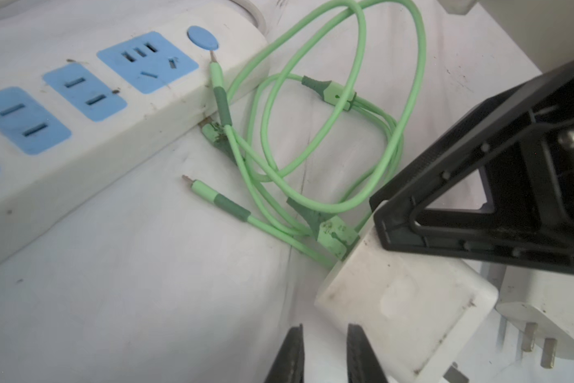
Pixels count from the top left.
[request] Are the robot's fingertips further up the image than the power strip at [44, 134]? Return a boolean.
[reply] false
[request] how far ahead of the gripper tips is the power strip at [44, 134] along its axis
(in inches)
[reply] 1.7 in
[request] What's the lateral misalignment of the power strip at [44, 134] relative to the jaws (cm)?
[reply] left: 11.2 cm
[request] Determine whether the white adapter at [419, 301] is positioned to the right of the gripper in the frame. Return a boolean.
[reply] true
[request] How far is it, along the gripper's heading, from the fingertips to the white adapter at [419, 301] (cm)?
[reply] 1.2 cm
